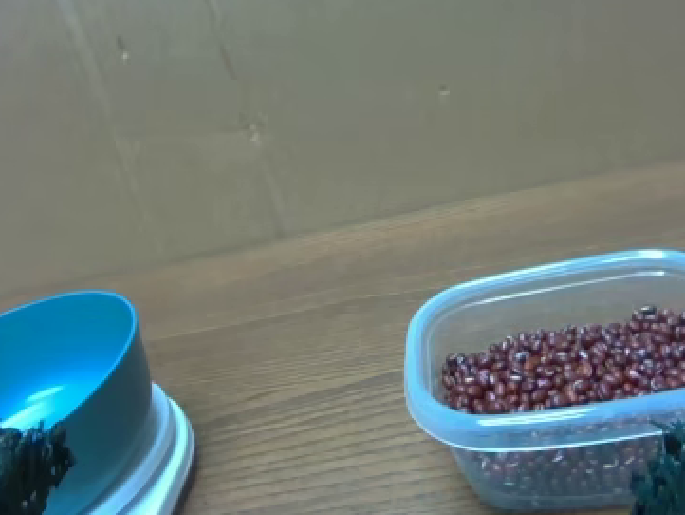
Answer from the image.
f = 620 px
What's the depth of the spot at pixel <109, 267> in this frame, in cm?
70.1 centimetres
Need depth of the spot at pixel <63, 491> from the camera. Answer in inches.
11.7 inches
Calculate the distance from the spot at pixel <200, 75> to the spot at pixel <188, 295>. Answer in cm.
21.4 centimetres
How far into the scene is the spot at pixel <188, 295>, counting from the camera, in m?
0.602 metres
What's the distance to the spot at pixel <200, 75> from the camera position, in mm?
594 millimetres
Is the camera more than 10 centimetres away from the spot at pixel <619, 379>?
yep
